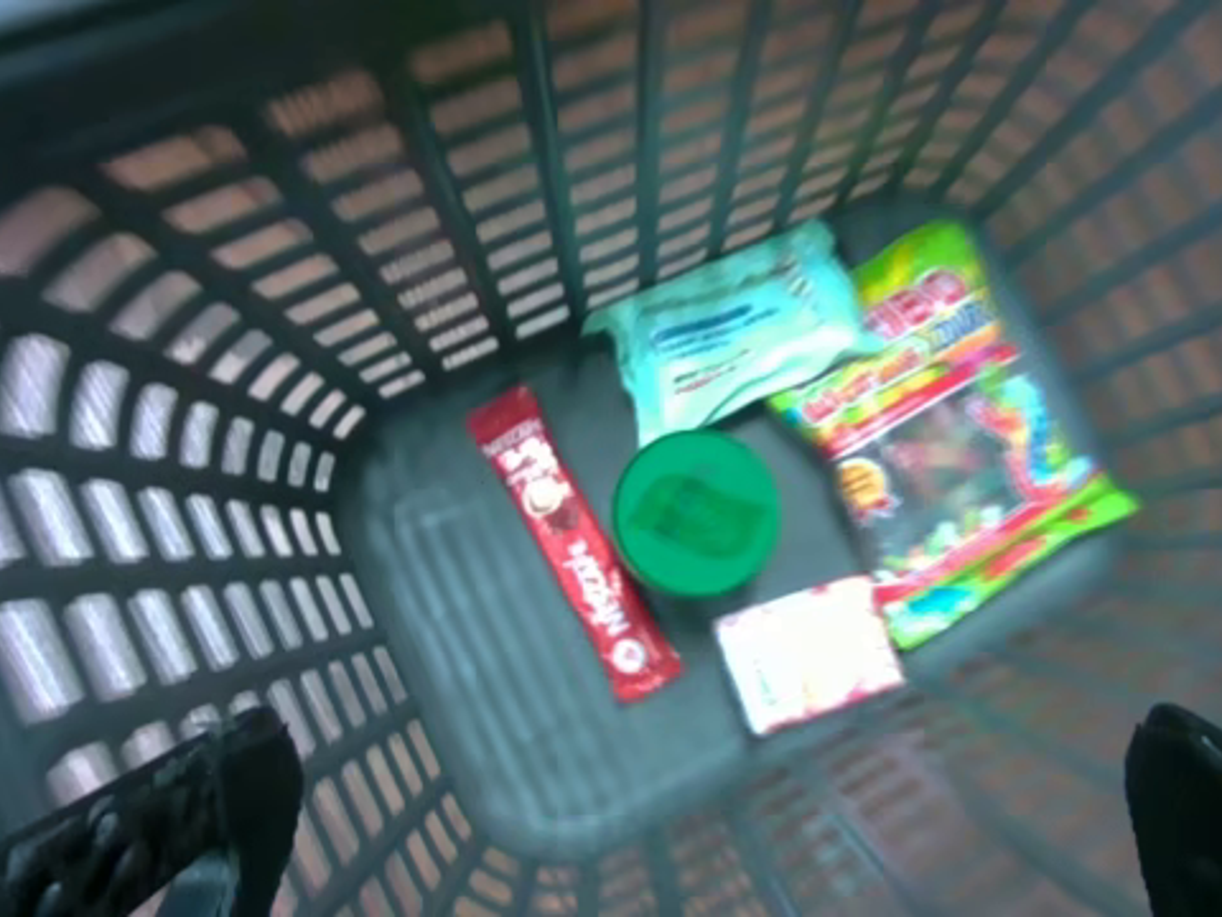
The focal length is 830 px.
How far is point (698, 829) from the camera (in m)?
0.35
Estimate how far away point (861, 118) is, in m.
0.34
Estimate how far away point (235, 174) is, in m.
0.21
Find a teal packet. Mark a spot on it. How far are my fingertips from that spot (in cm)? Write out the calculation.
Where the fingertips would meet: pixel (714, 753), depth ≈ 9.5 cm
Teal packet: pixel (734, 332), depth ≈ 39.0 cm
Forward = object depth − fingertip depth = 39.0 − 9.5 = 29.5 cm
Right of the fingertips ≈ 0.6 cm
Down from the fingertips ≈ -9.4 cm
Total distance = √(forward² + right² + down²) = √(29.5² + 0.6² + (-9.4)²) = 31.0 cm
